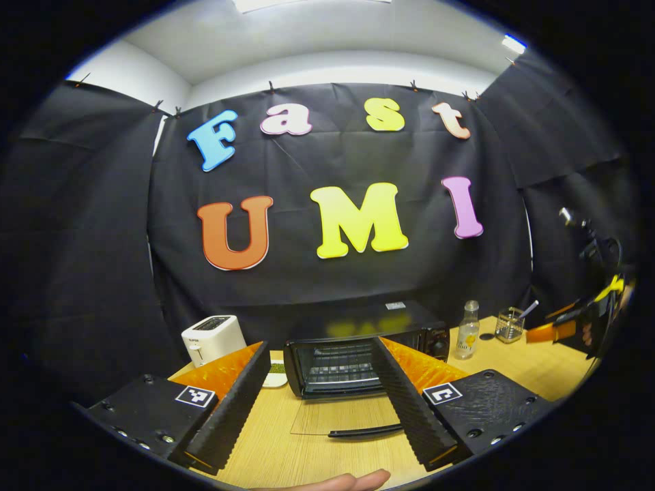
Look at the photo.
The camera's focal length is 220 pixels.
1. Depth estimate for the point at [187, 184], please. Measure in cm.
74.2 cm.
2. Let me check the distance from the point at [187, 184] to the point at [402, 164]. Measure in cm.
89.7 cm.
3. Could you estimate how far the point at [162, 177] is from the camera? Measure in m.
0.698 m.
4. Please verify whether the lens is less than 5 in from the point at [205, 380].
Yes.
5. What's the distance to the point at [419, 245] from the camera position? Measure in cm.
72.9 cm.
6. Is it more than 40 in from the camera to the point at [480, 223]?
No.
